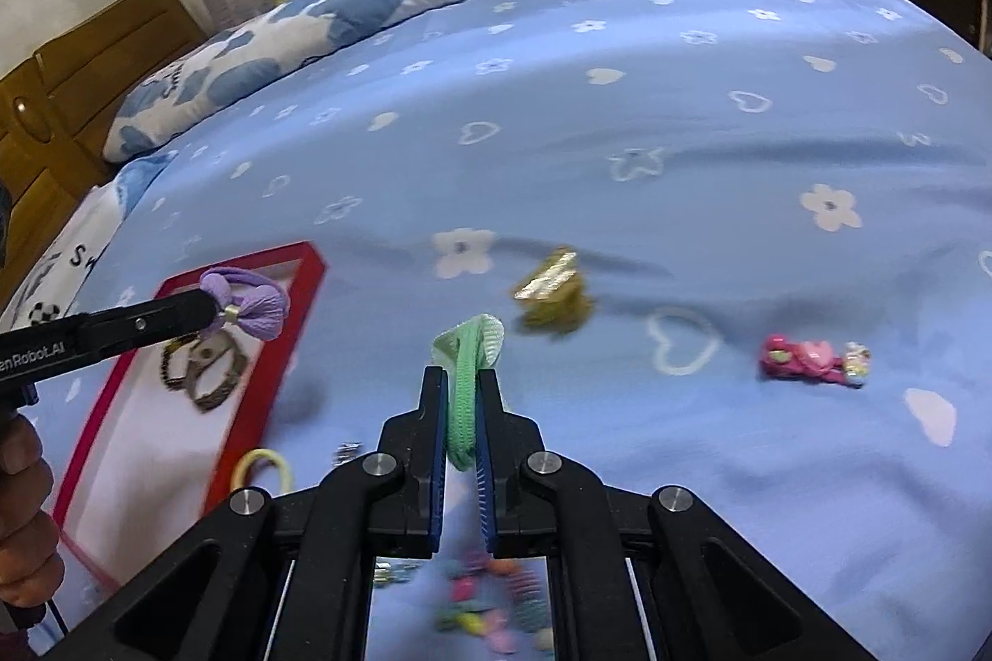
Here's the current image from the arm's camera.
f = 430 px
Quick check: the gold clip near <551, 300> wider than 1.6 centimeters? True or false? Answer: True
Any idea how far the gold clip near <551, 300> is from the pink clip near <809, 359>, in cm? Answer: 13.0
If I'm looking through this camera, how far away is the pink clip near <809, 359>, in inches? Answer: 5.4
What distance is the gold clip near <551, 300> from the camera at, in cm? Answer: 20.4
